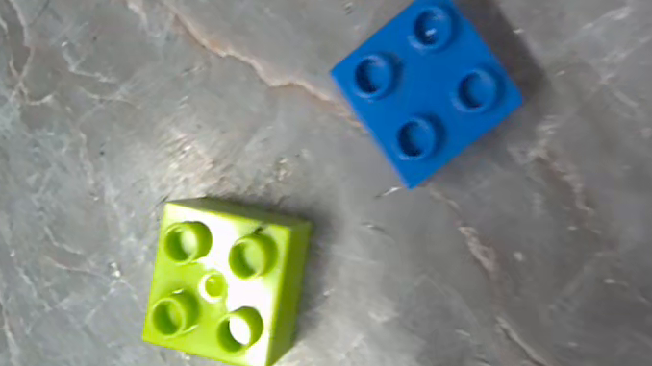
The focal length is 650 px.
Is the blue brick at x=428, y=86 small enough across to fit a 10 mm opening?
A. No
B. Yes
A
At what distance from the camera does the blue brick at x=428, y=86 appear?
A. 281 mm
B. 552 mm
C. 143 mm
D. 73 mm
C
